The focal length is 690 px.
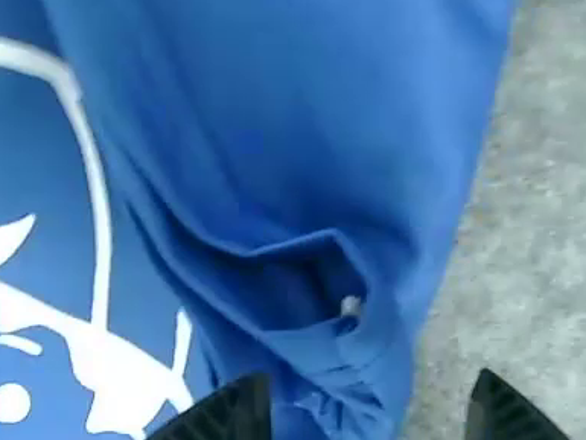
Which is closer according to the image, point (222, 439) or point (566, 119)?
point (222, 439)

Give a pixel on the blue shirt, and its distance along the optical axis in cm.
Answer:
(283,139), 14.4 cm

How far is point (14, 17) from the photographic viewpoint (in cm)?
14.6

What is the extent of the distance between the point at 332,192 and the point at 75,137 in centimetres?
5.7

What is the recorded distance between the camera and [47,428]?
173mm

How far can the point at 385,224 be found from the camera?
14.5cm

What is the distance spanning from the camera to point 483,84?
0.14m

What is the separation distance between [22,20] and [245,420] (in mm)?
94

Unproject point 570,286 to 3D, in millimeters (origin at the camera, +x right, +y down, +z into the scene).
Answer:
(69, 17, 169)

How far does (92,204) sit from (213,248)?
31mm

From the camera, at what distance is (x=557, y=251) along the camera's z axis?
16.7 centimetres

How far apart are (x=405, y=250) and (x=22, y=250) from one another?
8.6 cm

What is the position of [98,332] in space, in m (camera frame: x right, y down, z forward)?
(-0.047, 0.027, 0.164)

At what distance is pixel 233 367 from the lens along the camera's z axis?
0.15 metres

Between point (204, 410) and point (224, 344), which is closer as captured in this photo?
point (204, 410)

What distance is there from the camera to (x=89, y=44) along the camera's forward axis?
145 mm

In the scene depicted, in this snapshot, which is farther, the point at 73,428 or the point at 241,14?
the point at 73,428

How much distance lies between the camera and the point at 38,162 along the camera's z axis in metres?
0.15
